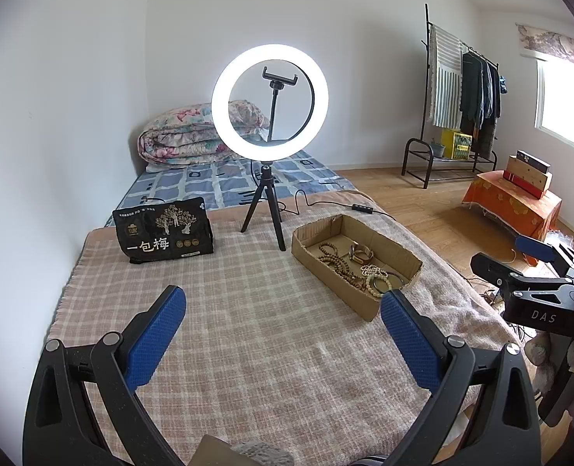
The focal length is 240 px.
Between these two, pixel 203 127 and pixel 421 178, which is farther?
pixel 421 178

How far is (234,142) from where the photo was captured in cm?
45.2

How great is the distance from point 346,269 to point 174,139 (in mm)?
1087

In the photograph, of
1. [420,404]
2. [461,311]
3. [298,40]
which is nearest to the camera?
[420,404]

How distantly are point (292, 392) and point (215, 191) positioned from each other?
790mm

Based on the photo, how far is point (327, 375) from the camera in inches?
12.62

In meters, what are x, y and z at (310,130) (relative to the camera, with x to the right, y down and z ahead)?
(0.055, -0.232, 0.507)

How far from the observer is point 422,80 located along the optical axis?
1769 millimetres

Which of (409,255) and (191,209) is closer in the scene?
(409,255)

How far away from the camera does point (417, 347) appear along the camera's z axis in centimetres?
7.6

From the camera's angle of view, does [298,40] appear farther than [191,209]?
Yes

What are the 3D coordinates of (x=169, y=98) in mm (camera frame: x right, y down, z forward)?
(-820, -937, 1339)

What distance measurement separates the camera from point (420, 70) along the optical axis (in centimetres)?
170.5

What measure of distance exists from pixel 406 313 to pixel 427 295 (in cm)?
44.9

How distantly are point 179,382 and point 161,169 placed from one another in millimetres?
1152

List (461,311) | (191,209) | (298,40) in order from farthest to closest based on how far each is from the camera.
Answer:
(298,40)
(191,209)
(461,311)

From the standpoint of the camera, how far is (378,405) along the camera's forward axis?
267 millimetres

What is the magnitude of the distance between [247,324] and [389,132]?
87.86 inches

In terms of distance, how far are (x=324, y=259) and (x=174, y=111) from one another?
114.7 centimetres

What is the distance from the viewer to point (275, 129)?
1.740m

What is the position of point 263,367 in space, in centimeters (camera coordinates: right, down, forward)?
(-3.6, 21.1, 33.1)

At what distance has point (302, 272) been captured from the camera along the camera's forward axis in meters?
0.516

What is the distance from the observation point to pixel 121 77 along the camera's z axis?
2.561 ft
